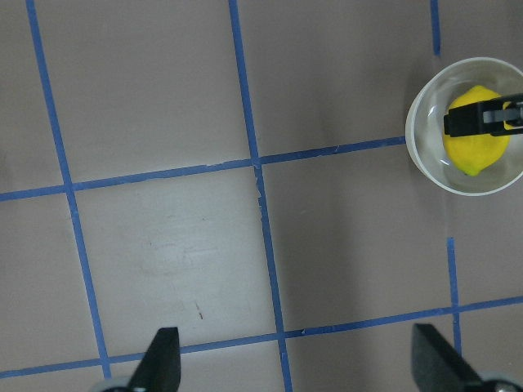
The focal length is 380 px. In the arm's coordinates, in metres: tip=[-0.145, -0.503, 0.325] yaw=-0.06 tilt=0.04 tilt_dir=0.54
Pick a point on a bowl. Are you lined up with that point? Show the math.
Bowl: at (494, 73)
Where the gripper would land: (266, 218)
Error right in the image ≈ 0.258 m
Error up in the image ≈ 0.168 m
Image right, in the arm's axes = (cos(yaw), sin(yaw)) = (cos(-0.06), sin(-0.06)) = (0.998, -0.060)
Image up, in the arm's axes = (-sin(yaw), cos(yaw)) = (0.060, 0.998)
Move = error right · image right + error up · image up = 0.258 · (0.998, -0.060) + 0.168 · (0.060, 0.998) = (0.268, 0.152) m
New position = tip + move = (-0.145, -0.503) + (0.268, 0.152) = (0.123, -0.351) m
Distance to move = √(0.268² + 0.152²) = 0.308 m
Lined up (within 0.02 m)? 0.308 ≥ 0.02, so no
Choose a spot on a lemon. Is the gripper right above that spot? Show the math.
Lemon: at (472, 153)
Where the gripper would land: (266, 218)
Error right in the image ≈ 0.233 m
Error up in the image ≈ 0.080 m
Image right, in the arm's axes = (cos(yaw), sin(yaw)) = (cos(-0.06), sin(-0.06)) = (0.998, -0.060)
Image up, in the arm's axes = (-sin(yaw), cos(yaw)) = (0.060, 0.998)
Move = error right · image right + error up · image up = 0.233 · (0.998, -0.060) + 0.080 · (0.060, 0.998) = (0.237, 0.066) m
New position = tip + move = (-0.145, -0.503) + (0.237, 0.066) = (0.092, -0.437) m
Distance to move = √(0.237² + 0.066²) = 0.246 m
Lined up (within 0.02 m)? 0.246 ≥ 0.02, so no
